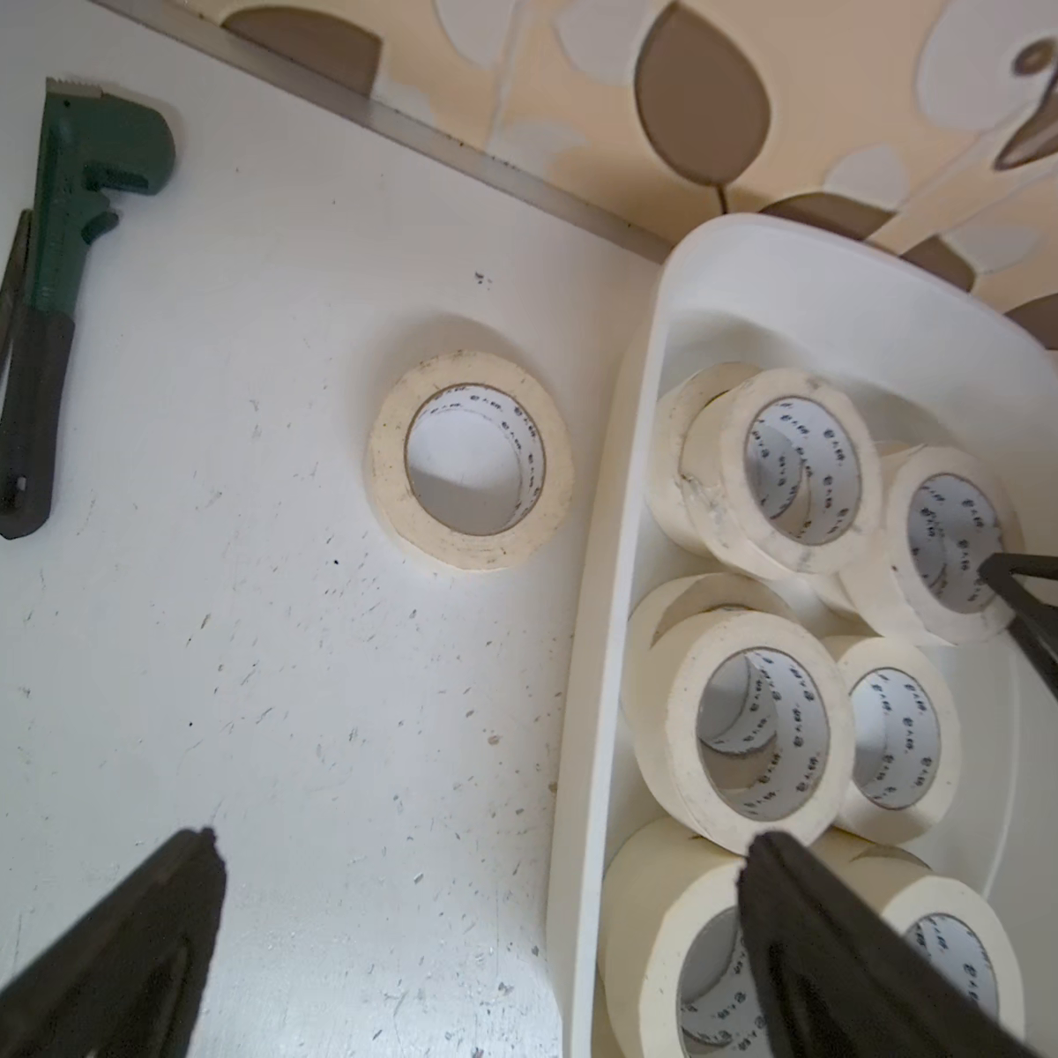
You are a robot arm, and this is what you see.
**Would the green-handled metal implement have a smaller row number than the top roll at (778, 453) in an image array where row 0 is the top?
A) yes
B) no**
A

**Would it be wrong to say the green-handled metal implement is in the right half of the picture?
A) yes
B) no**
A

**Working rightmost-first in the camera view, which should be grasped before the other, the tape roll at (460, 391) or the green-handled metal implement?
A) the green-handled metal implement
B) the tape roll**
B

**Suppose the image were accidentally flipped horizontally. Would the top roll at (778, 453) then show up to the right or left of the tape roll at (460, 391)?
A) right
B) left**
B

